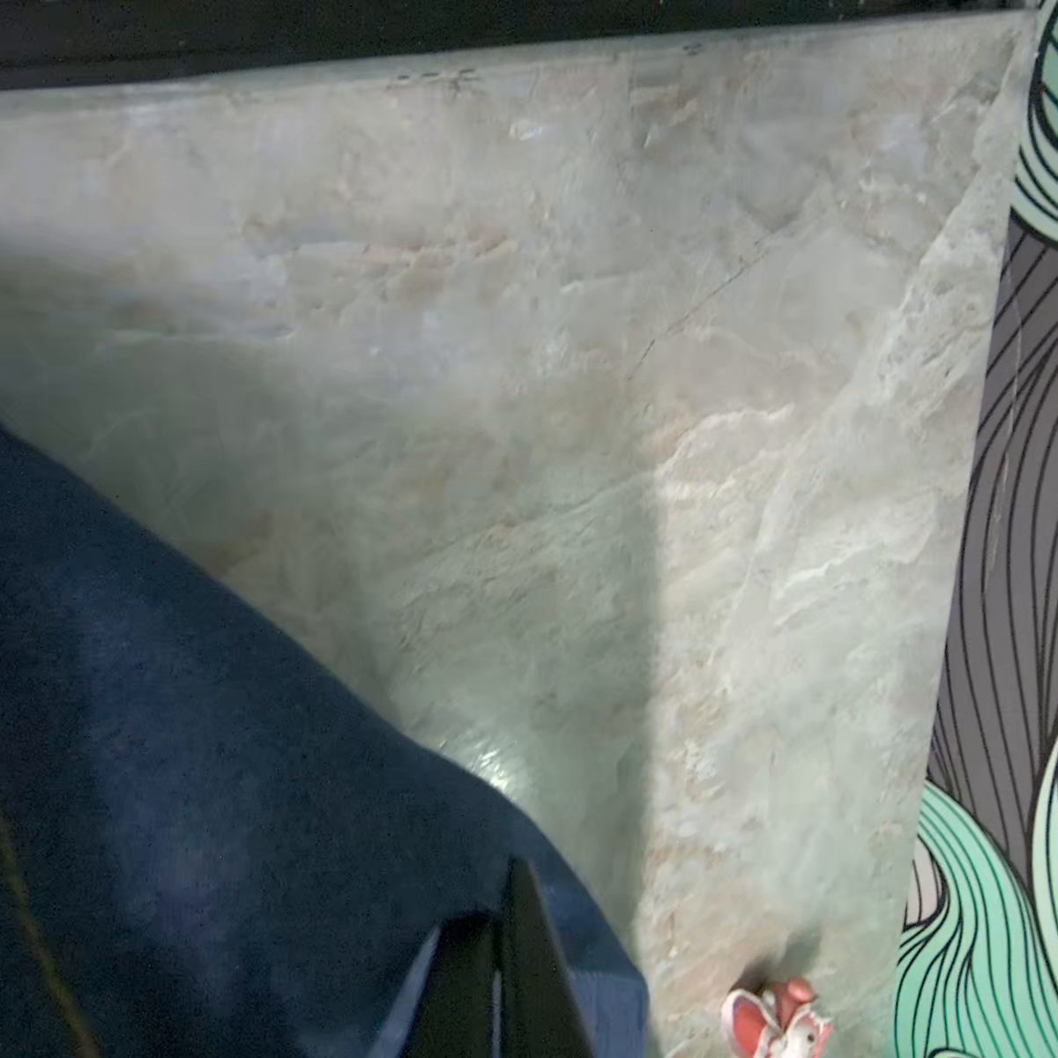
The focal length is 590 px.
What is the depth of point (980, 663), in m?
0.368
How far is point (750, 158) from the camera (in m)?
0.205
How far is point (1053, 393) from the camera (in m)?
0.297
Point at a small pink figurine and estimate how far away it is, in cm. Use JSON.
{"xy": [773, 1023], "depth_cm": 35.0}
